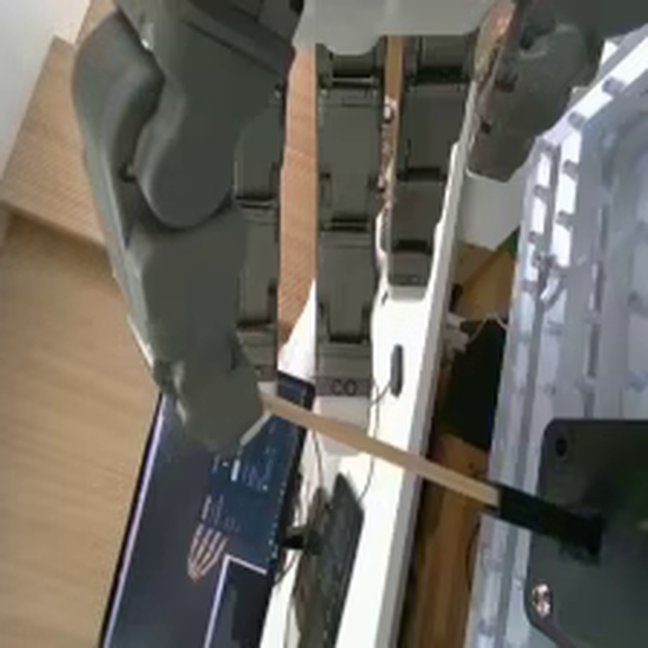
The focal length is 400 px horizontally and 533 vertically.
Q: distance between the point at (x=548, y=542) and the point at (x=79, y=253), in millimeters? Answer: approx 2896 mm
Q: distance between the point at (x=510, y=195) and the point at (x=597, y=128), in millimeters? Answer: approx 431 mm
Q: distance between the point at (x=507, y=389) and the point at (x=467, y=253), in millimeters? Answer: approx 2006 mm
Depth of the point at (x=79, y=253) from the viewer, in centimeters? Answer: The camera is 250.1 cm from the point at (x=79, y=253).
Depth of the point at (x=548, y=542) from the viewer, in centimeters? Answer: Estimated at 17.6 cm.
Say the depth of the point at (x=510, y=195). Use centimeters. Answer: Its depth is about 64.2 cm.
